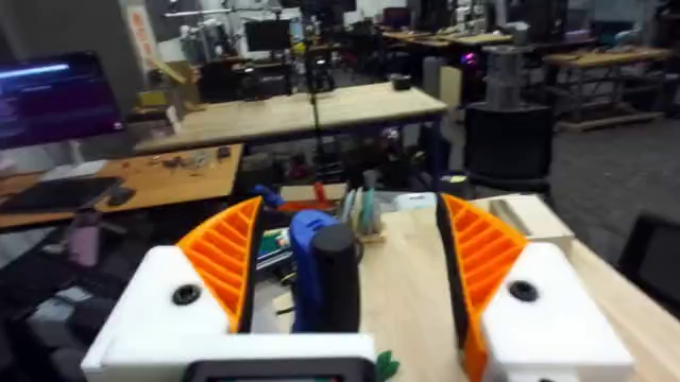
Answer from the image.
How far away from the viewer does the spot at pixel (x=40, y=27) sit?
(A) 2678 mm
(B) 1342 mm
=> A
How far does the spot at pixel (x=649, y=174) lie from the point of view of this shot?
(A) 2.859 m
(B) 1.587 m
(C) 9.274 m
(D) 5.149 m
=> A
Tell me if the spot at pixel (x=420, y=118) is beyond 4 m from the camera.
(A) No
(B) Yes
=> A
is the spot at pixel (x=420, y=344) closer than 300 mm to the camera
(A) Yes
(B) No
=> B
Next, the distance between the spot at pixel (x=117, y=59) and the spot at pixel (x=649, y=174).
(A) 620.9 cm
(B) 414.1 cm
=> B
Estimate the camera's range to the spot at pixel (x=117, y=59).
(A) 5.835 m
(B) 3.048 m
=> B
